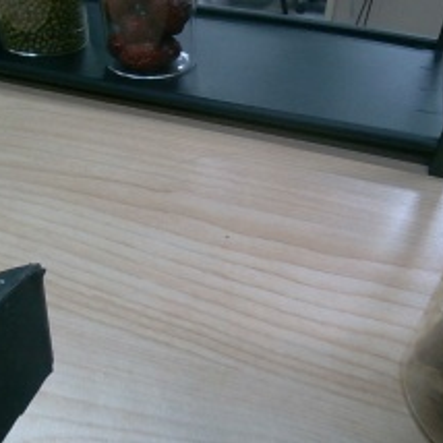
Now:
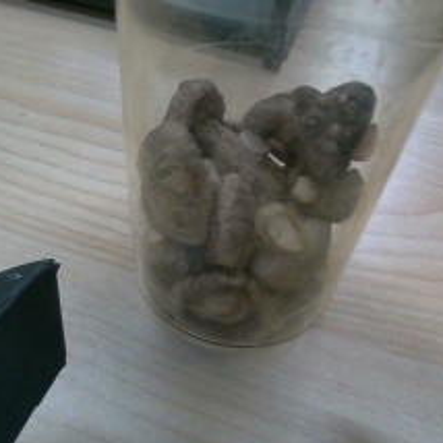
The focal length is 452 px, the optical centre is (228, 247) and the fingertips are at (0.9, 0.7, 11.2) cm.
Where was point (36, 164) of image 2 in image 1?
[262, 293]
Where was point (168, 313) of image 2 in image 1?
out of view
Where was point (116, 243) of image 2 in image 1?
[378, 382]
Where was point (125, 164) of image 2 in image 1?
[349, 289]
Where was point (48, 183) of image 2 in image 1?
[282, 314]
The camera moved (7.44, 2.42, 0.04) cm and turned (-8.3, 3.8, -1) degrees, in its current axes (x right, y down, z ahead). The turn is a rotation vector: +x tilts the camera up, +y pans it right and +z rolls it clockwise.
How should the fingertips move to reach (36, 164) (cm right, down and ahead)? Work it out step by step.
In image 1: (262, 293)
Lens distortion: small
With the camera's turn undone = (262, 293) rotated by (8.3, -3.8, 1) degrees = (232, 228)
Disparity in x = 232 − 36 = 196 px
Pixels from centre = 232 − 228 = 4 px
Depth = (focal length × move right − pixels from centre × move ahead) ÷ disparity = (452 × 7.44 − 4 × 0.04) ÷ 196 = (3362.88 − 0.16) ÷ 196 = 3362.72 ÷ 196 = 17.2 cm
Right of the camera = (x − centre x) × depth ÷ focal length = (36 − 228) × 17.2 ÷ 452 = -7.3 cm
Down from the camera = (y − centre y) × depth ÷ focal length = (164 − 247) × 17.2 ÷ 452 = -3.2 cm
From the fingertips = (right, down, depth) − fingertips = (-7.3, -3.2, 17.2) − (0.9, 0.7, 11.2) = (-8.2, -3.9, 6.0) cm
Between the fingers? no
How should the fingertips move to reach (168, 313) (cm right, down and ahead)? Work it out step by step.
In image 1: out of view, so can't triangulate
Depth by eye ≈ 12.7 cm
Right of the camera = (x − centre x) × depth ÷ focal length = (168 − 228) × 12.7 ÷ 452 = -1.7 cm
Down from the camera = (y − centre y) × depth ÷ focal length = (313 − 247) × 12.7 ÷ 452 = 1.9 cm
From the fingertips = (right, down, depth) − fingertips = (-1.7, 1.9, 12.7) − (0.9, 0.7, 11.2) = (-2.6, 1.2, 1.5) cm
Between the fingers? maybe
